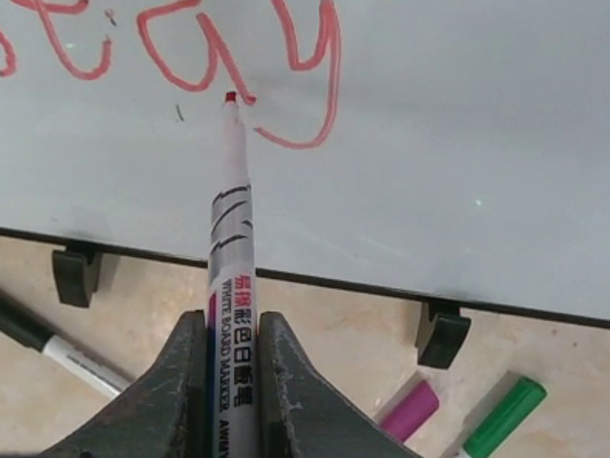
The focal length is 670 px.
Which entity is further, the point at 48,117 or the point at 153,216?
the point at 153,216

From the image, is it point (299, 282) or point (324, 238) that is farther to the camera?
point (299, 282)

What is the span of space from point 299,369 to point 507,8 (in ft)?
0.353

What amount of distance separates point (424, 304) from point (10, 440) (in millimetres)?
198

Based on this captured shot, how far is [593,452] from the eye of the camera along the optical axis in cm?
29.5

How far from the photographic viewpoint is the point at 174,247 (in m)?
0.269

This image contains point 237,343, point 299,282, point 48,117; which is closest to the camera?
point 237,343

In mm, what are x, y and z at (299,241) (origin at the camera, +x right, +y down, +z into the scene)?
(-3, 5, 254)

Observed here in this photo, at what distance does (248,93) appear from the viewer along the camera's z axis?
19.7 cm

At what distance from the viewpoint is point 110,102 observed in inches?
8.11

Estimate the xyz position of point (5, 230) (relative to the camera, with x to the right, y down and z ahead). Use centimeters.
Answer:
(-12.7, 0.1, 27.3)

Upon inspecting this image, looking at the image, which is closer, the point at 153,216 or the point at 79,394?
the point at 153,216

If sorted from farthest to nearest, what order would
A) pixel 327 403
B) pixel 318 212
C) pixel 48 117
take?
pixel 318 212 → pixel 48 117 → pixel 327 403

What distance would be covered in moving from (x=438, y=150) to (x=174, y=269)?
137 millimetres

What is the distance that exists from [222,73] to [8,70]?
0.068 meters

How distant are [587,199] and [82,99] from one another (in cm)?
16.1

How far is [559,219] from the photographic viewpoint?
22.2cm

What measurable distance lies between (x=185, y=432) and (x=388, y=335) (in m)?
0.219

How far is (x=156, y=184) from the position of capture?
237 millimetres

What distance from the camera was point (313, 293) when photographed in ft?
0.954

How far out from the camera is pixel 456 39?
0.173 metres

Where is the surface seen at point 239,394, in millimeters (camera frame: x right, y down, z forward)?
(-10, 25, 102)

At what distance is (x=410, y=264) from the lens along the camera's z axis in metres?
0.255
